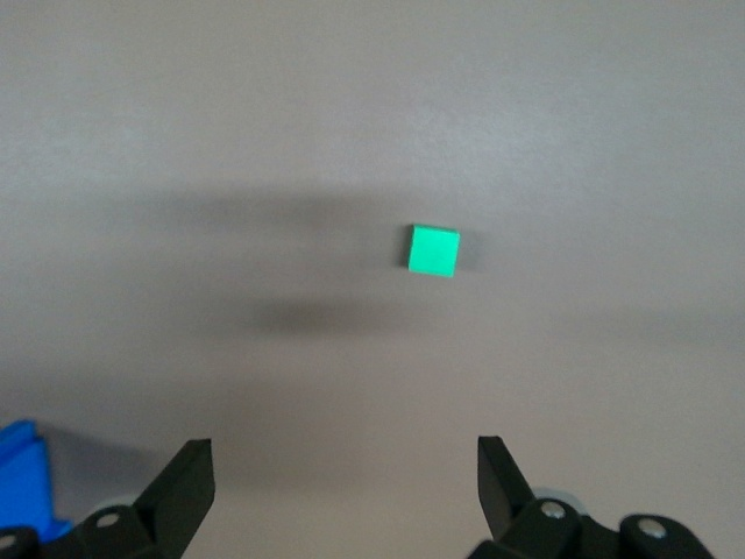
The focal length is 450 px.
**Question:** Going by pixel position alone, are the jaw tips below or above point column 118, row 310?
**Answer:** below

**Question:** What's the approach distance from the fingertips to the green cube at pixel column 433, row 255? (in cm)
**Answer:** ~20.2 cm

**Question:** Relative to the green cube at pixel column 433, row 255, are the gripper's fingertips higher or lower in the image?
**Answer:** lower

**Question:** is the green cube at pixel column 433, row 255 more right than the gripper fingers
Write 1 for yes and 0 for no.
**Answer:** 1

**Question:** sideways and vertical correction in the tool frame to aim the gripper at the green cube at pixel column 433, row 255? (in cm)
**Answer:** 5.9 cm right / 5.7 cm up

